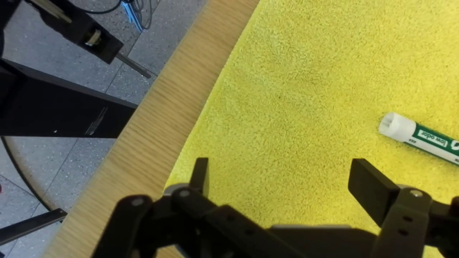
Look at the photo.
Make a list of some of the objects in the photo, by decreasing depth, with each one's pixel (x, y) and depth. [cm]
- yellow towel: [305, 90]; 21.1 cm
- green white marker: [394, 126]; 19.4 cm

